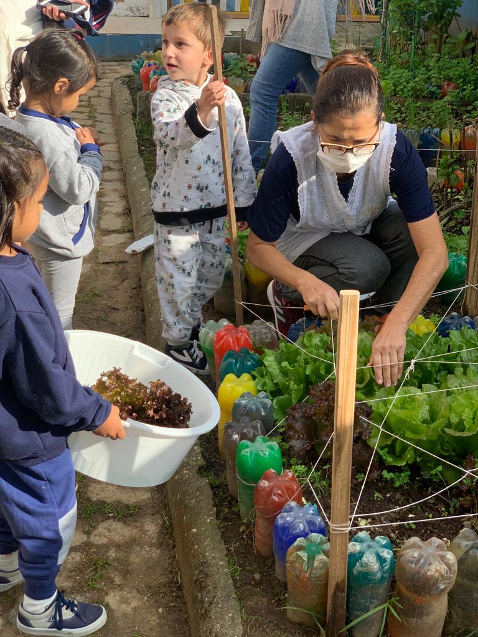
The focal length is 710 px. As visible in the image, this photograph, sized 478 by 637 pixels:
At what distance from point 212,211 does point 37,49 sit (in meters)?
0.98

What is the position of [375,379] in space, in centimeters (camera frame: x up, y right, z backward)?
(-21, 48, -246)

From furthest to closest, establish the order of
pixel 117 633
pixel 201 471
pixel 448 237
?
pixel 448 237 > pixel 201 471 > pixel 117 633

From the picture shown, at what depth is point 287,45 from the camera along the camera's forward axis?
4.56 m

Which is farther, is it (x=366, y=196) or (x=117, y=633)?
(x=366, y=196)

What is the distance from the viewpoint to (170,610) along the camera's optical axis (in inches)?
92.2

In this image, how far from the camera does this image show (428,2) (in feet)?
23.3

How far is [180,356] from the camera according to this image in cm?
336

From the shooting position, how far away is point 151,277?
4.20 metres

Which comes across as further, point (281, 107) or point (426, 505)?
point (281, 107)

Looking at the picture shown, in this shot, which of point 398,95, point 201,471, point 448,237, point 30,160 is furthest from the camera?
point 398,95

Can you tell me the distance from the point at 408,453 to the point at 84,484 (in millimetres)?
1316

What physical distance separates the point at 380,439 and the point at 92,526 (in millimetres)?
1127

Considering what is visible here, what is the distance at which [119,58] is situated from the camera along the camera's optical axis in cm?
993

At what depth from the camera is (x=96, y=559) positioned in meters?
2.51

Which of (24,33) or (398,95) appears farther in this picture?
(398,95)

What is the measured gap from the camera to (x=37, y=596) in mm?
2129

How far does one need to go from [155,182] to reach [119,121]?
4282 millimetres

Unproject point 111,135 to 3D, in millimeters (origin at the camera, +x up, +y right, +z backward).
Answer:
(1872, -1305, -7230)

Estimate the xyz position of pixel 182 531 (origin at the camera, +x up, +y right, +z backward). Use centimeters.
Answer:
(-75, -20, -247)

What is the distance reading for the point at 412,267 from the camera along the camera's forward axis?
125 inches

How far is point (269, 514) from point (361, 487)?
0.48 m

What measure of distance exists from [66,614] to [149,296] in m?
2.11
